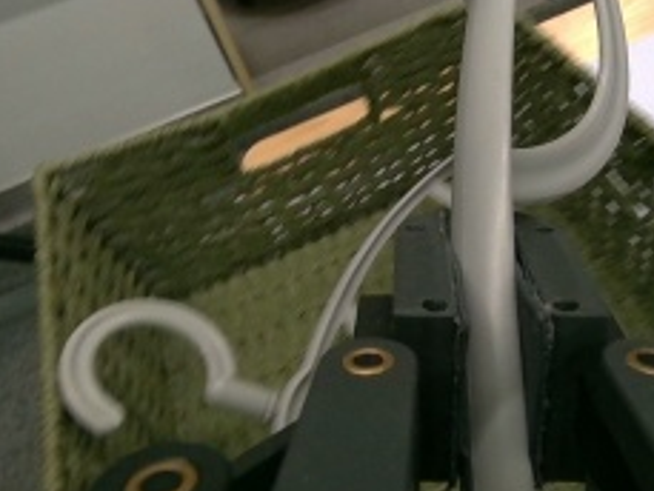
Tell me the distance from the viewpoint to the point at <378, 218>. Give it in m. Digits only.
0.398
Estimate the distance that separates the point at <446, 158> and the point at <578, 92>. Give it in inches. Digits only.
4.9
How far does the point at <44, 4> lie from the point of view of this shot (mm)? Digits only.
1233
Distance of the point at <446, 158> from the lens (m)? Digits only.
0.396
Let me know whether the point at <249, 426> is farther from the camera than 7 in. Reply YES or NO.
YES
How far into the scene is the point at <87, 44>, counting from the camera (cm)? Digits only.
130.8
